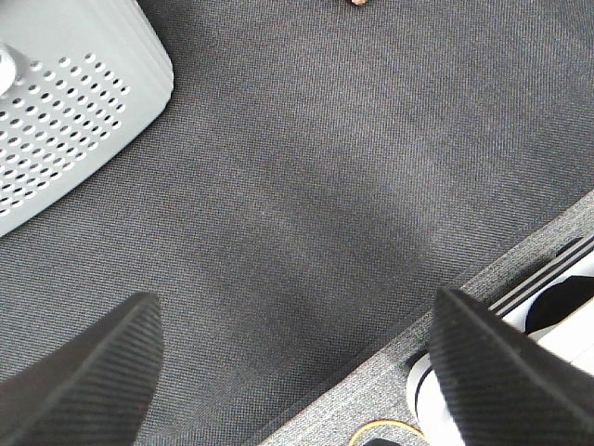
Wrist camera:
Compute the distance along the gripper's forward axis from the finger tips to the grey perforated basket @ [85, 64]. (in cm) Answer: 15.7 cm along the approach axis.
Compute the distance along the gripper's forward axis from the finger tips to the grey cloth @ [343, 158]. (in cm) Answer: 21.0 cm along the approach axis.
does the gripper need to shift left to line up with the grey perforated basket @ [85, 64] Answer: yes
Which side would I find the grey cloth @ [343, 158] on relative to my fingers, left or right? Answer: My answer: right.
